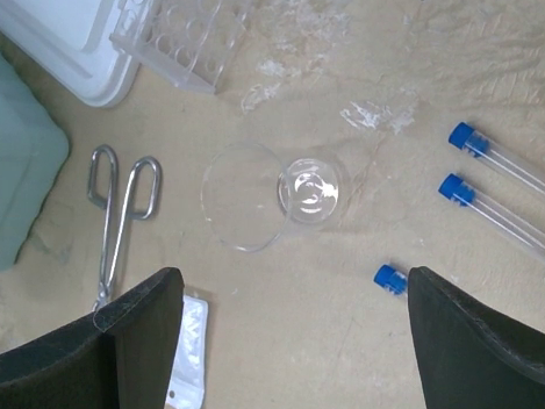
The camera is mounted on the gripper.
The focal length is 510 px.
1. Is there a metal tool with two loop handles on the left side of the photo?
Yes, a silver metal tool with two loop handles is lying on the left side.
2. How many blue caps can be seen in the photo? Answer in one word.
Three
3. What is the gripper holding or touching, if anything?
The gripper doesn't appear to be holding anything between its open jaws.
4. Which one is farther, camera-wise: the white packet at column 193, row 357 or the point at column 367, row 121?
The white packet at column 193, row 357.
